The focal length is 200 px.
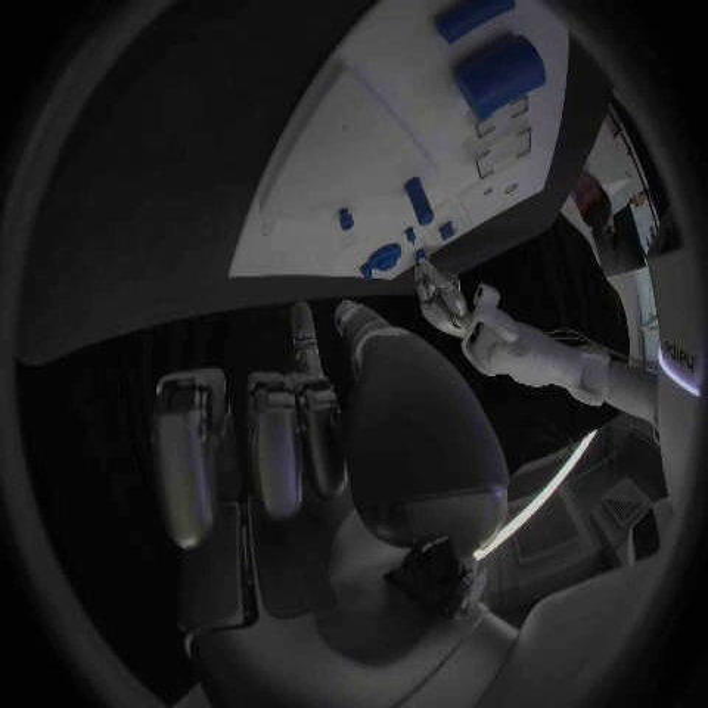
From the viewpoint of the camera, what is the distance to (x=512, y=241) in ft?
1.678

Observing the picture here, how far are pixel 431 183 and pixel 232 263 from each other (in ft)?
0.768

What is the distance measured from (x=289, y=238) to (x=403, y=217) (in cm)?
14.7

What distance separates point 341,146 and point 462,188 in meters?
0.186

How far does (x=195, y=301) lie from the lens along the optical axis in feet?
0.746

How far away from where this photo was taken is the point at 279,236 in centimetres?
18.7

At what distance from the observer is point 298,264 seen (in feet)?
0.877

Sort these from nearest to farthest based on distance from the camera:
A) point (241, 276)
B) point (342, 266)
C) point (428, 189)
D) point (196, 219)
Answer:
point (196, 219)
point (428, 189)
point (241, 276)
point (342, 266)

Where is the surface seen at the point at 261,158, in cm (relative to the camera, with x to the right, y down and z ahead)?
(-6.2, -11.2, 10.9)

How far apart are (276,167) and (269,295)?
0.237m

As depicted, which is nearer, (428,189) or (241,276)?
(428,189)

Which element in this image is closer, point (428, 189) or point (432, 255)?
point (428, 189)

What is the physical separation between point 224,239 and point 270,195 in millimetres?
75

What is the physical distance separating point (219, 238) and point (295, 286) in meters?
0.190

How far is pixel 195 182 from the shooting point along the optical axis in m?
0.095

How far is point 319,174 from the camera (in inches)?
4.96

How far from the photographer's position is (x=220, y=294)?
247mm

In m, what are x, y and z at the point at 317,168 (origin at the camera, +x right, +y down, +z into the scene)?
(-0.022, -0.107, 0.120)

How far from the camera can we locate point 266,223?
0.520 ft

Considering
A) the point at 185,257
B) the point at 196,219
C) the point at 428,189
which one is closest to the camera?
the point at 196,219

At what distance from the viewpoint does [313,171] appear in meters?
0.121

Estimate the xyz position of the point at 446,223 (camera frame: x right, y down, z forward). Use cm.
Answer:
(16.7, -17.7, 28.7)

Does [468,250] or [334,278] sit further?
[468,250]
